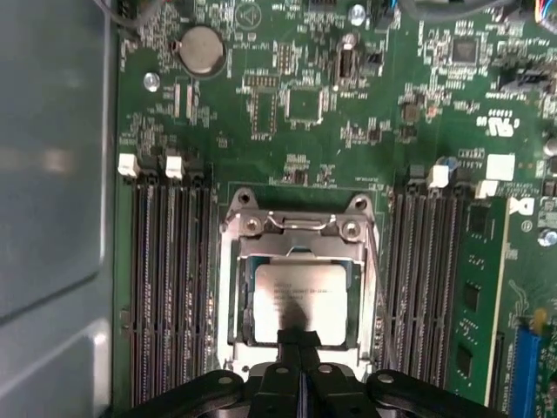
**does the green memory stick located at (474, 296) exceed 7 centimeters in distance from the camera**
Yes

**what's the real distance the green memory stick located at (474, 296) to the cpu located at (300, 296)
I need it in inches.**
My estimate is 3.1 inches.

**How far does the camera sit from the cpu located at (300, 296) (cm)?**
It's about 16.4 centimeters away.

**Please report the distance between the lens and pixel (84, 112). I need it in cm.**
14.4 centimeters from the camera.

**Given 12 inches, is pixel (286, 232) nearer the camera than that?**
Yes

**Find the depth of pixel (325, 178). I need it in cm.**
Close to 16.8 centimeters.

